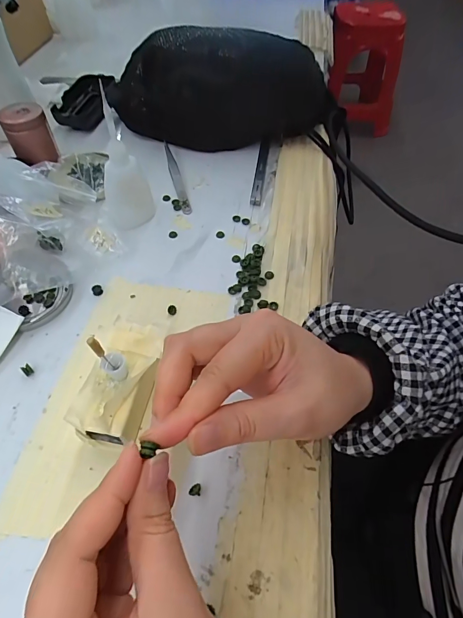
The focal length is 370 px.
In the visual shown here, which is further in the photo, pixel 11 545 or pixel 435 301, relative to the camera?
pixel 435 301

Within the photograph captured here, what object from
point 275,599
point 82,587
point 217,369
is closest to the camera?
point 82,587

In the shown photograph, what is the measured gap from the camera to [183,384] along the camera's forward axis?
0.182 m

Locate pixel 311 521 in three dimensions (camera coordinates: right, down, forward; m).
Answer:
(0.049, 0.129, 0.223)

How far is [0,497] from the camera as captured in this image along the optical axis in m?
0.230

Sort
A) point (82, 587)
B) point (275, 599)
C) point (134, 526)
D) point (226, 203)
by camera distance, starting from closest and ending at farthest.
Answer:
1. point (82, 587)
2. point (134, 526)
3. point (275, 599)
4. point (226, 203)

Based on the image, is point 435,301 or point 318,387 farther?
point 435,301

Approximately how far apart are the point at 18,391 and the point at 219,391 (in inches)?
7.13

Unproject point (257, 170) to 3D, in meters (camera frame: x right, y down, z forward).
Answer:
(0.029, -0.157, 0.419)

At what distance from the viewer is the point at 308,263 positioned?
0.343 metres

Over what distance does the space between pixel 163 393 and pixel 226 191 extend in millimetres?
286

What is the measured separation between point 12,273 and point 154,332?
0.136m

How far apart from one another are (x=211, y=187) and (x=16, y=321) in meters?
0.240

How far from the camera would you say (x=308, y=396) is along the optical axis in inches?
7.24

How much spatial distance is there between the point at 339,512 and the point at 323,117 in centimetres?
47.6

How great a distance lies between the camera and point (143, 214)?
14.69 inches

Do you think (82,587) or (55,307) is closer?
(82,587)

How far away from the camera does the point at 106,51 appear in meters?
0.743

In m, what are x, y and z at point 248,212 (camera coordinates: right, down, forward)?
(0.018, -0.101, 0.386)

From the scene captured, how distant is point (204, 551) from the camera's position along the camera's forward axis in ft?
0.704

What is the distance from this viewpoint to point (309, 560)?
0.210 meters

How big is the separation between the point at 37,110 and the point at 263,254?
281 mm

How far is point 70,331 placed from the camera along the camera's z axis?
301mm
